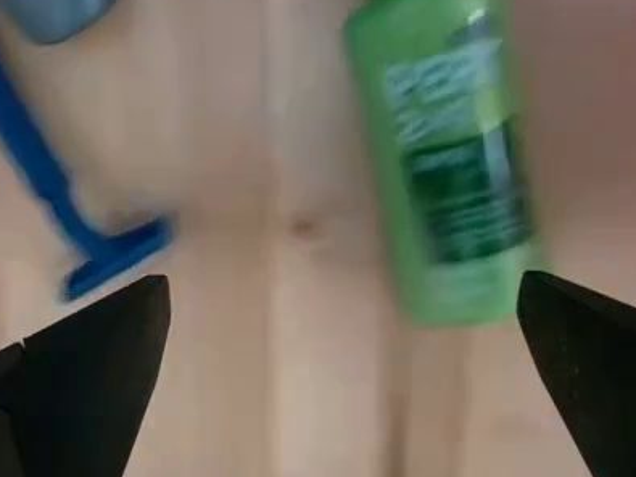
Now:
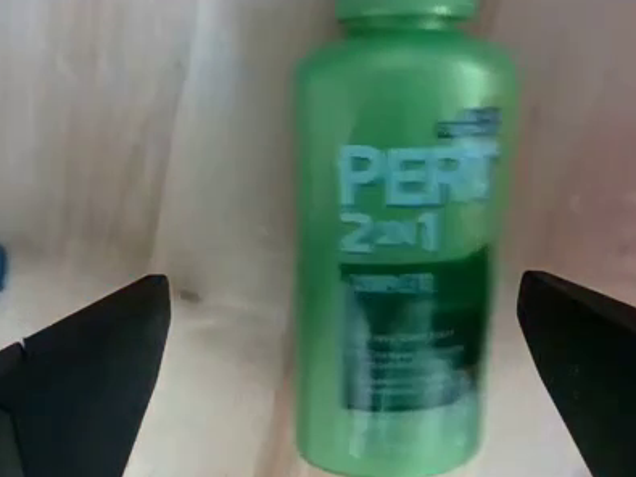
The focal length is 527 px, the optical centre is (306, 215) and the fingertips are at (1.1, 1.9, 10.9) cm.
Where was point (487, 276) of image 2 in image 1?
[516, 140]
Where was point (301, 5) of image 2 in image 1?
out of view
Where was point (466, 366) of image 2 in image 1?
[520, 212]
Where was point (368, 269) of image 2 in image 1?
[421, 152]
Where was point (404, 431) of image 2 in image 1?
[488, 272]
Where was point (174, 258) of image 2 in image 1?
[290, 198]
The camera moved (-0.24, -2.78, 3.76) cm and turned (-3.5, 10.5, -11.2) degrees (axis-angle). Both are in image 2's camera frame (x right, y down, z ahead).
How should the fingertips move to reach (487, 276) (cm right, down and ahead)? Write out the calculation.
Match in image 1: (516, 140)
Lens distortion: small
Corrected for the turn = (516, 140) rotated by (3.5, -10.5, 11.2) degrees = (425, 143)
Parallax in y = 143 − 276 = -133 px
Pixels from centre = 143 − 215 = -72 px
Depth = (focal length × move down − pixels from centre × move ahead) / parallax = (527 × (-2.78) − (-72) × 3.76) / (-133) = (-1465.06 − (-270.72)) / (-133) = -1194.34 / (-133) = 9.0 cm
Right of the camera = (x − centre x) × depth / focal length = (487 − 306) × 9.0 / 527 = 3.1 cm
Down from the camera = (y − centre y) × depth / focal length = (276 − 215) × 9.0 / 527 = 1.0 cm
From the fingertips = (right, down, depth) − fingertips = (3.1, 1.0, 9.0) − (1.1, 1.9, 10.9) = (2.0, -0.9, -1.9) cm
Between the fingers? maybe
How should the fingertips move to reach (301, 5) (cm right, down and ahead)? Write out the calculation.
Match in image 1: out of view, so can't triangulate
Estimated depth ≈ 9.9 cm
Right of the camera = (x − centre x) × depth / focal length = (301 − 306) × 9.9 / 527 = -0.1 cm
Down from the camera = (y − centre y) × depth / focal length = (5 − 215) × 9.9 / 527 = -3.9 cm
From the fingertips = (right, down, depth) − fingertips = (-0.1, -3.9, 9.9) − (1.1, 1.9, 10.9) = (-1.2, -5.8, -1.0) cm
Between the fingers? no
